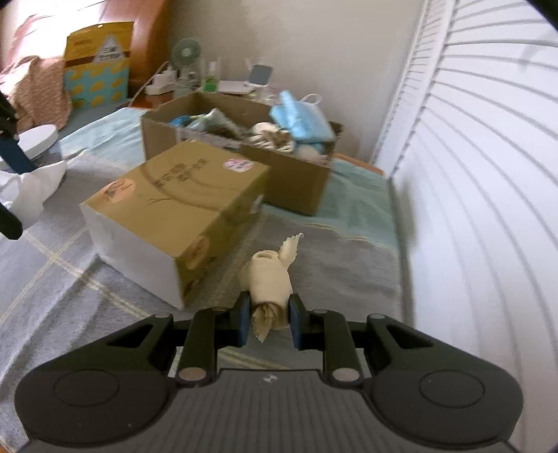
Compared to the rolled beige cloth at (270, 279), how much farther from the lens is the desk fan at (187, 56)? roughly 49.2 centimeters
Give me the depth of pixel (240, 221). roughly 21.3 centimeters
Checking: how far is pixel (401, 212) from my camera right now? roughly 34.0 centimeters
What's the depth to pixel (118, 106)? roughly 68.5 centimeters
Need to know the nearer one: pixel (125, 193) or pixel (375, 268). pixel (125, 193)
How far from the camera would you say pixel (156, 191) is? roughly 16.9 centimeters
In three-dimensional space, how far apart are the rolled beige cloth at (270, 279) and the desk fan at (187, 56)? roughly 81.8 centimeters
